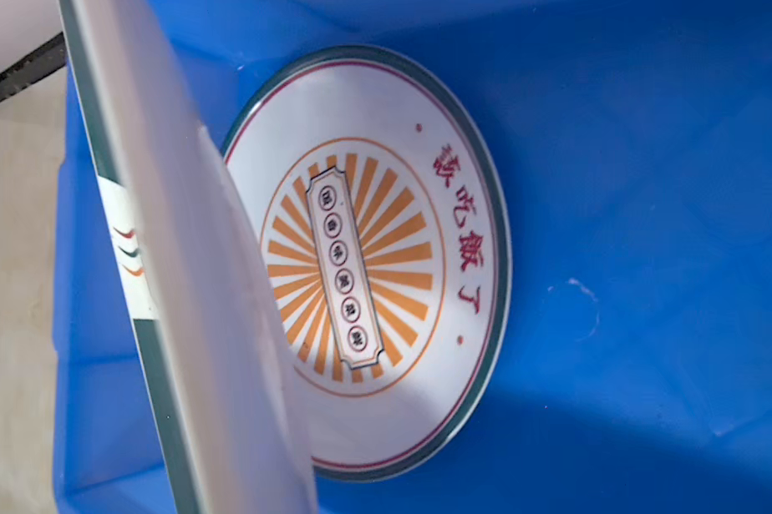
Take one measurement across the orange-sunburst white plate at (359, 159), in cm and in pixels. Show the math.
True span ≈ 16.3 cm
Edges: (327, 50), (442, 445)
Span in the image = √((442 - 327)² + (445 - 50)²) = 411 px
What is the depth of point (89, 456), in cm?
28.6
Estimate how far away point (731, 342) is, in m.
0.168
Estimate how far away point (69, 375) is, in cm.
27.3
